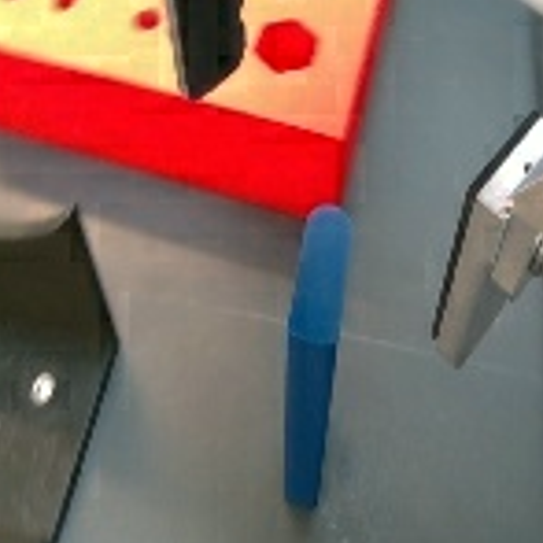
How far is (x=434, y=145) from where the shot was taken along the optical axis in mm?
343

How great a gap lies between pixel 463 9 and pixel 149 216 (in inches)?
9.75

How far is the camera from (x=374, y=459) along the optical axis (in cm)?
25.4

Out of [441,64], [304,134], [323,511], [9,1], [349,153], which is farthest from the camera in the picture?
[441,64]

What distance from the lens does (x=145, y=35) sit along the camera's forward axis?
1.022ft

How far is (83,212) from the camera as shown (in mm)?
322

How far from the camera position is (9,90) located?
32.8cm

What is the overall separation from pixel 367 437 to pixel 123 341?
122 mm

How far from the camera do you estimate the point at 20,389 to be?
26.5cm

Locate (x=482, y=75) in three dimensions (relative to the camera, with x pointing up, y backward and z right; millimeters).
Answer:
(96, -371, 137)

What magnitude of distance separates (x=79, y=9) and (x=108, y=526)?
20.8cm

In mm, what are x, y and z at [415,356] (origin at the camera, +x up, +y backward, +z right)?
(-31, -277, 70)

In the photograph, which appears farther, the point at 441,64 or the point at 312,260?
the point at 441,64

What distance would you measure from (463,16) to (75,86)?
26.1cm

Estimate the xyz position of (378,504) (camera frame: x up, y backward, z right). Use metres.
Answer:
(-0.075, -0.244, 0.046)

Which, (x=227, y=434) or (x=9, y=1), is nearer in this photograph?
(x=227, y=434)

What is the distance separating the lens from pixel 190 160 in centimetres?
31.7

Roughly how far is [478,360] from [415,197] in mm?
82

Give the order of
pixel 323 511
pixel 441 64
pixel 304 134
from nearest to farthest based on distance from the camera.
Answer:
pixel 323 511 < pixel 304 134 < pixel 441 64

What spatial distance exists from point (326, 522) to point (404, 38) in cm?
25.6

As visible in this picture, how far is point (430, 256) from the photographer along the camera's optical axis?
1.000 feet

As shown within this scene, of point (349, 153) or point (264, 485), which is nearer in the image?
point (264, 485)

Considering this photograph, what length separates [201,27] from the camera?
14.4 cm
